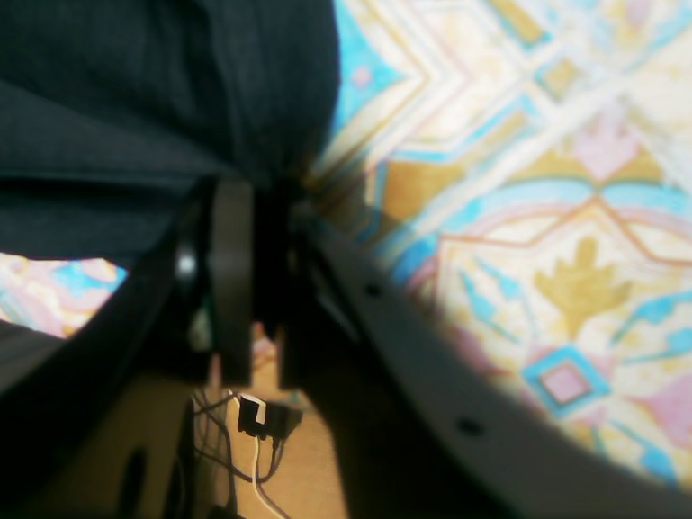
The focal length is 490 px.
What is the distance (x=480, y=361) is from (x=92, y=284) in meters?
0.112

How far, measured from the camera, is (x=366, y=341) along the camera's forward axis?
7.2cm

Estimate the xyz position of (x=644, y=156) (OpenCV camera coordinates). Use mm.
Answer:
(58, -21, 109)

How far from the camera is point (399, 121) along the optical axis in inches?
4.71

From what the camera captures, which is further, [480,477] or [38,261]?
[38,261]

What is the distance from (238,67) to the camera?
11.5 centimetres

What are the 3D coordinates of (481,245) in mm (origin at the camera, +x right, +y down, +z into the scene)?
(30, -3, 120)

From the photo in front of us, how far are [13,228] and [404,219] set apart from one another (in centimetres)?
12.0

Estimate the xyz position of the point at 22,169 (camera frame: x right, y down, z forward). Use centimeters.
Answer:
(-10.0, -2.8, 13.7)

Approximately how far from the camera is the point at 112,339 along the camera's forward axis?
0.067 metres

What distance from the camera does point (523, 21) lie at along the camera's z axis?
0.110 meters

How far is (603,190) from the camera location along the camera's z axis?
112 mm

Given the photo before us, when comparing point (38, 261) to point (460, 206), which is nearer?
point (460, 206)

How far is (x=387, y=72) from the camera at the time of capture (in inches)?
4.66

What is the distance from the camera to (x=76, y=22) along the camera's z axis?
12.7 centimetres

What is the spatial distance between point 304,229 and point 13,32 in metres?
0.118

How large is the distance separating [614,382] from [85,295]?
14.2 centimetres

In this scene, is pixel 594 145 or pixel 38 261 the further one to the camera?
pixel 38 261

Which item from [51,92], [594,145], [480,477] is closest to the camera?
[480,477]

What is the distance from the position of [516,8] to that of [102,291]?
0.428 feet

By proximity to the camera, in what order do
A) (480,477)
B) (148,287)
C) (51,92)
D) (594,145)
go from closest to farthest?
(480,477) < (148,287) < (594,145) < (51,92)

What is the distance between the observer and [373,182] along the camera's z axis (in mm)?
123
